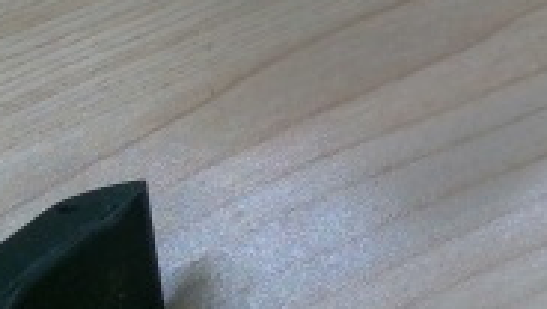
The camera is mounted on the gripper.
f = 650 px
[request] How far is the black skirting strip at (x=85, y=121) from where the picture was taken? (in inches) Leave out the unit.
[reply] Not in the image.
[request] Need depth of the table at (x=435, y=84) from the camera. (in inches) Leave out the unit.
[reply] 4.4
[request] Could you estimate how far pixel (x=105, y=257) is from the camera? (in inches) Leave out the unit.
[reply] 3.1
